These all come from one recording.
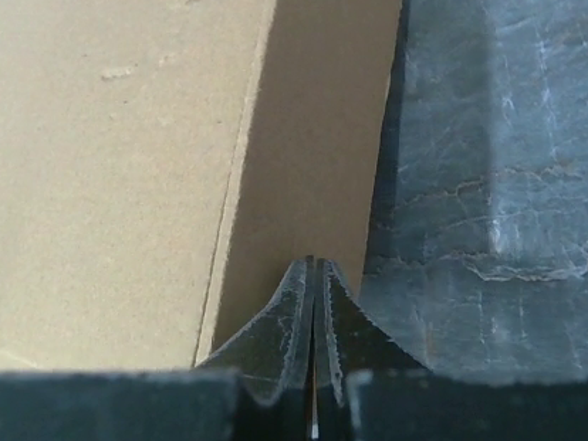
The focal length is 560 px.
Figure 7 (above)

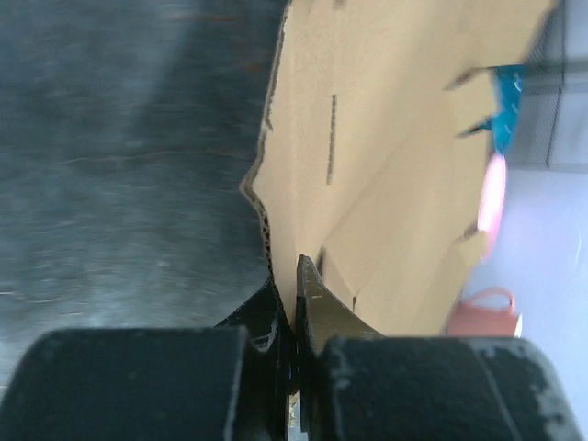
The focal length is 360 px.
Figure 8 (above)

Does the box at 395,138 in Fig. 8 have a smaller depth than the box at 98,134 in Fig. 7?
No
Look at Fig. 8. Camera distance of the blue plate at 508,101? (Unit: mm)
578
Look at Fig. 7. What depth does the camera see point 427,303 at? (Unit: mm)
192
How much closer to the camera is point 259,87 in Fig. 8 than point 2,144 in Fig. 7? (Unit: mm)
30
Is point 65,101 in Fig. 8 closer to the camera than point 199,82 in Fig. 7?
Yes
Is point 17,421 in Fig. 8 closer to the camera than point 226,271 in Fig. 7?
Yes
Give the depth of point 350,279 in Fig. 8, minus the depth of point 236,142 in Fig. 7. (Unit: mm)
159
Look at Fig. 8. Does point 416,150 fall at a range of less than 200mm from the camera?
No
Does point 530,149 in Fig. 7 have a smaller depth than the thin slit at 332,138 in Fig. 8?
Yes
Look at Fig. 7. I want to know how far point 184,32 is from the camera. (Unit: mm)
165
